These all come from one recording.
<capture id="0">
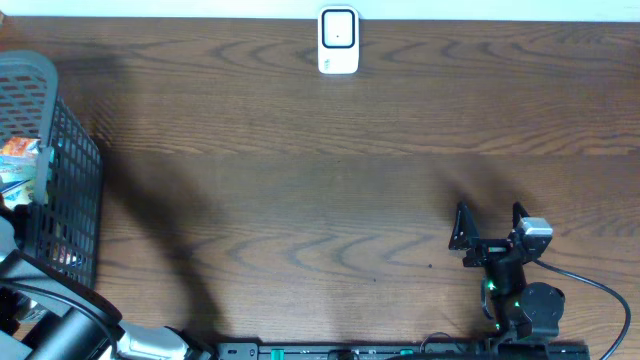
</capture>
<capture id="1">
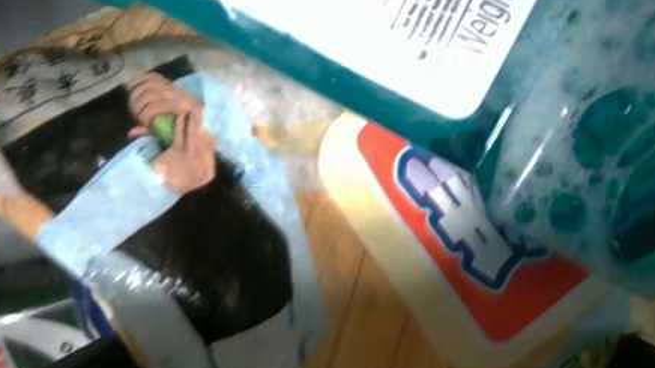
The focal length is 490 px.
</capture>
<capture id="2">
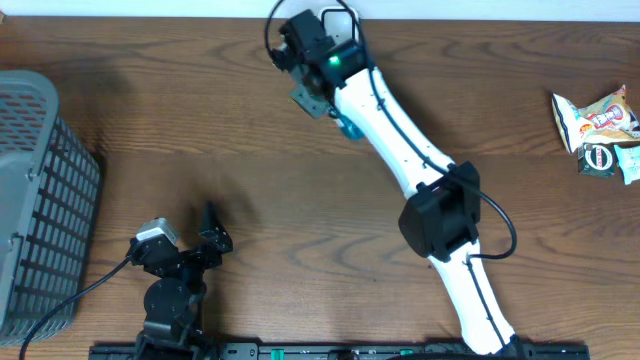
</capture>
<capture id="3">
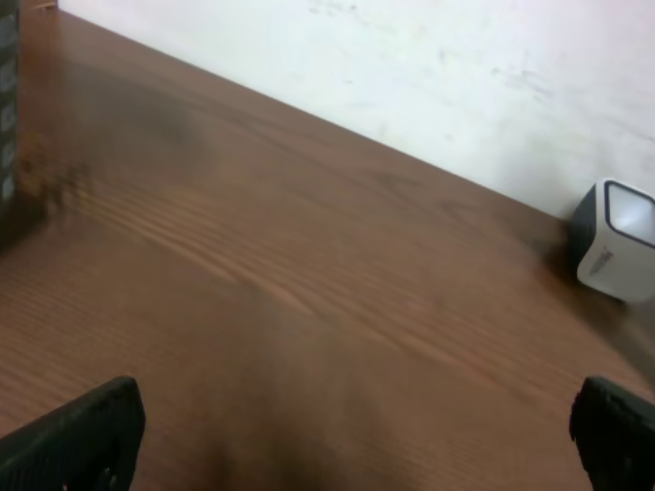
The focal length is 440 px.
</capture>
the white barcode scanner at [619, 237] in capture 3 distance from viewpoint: 17 inches.
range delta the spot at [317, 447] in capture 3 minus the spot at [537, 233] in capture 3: -11 inches.
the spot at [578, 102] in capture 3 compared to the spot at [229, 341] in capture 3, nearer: The spot at [229, 341] in capture 3.
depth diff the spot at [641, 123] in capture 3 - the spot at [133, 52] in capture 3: -4 inches.
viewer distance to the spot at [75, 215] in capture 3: 13 inches.
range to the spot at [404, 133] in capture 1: 3 inches.
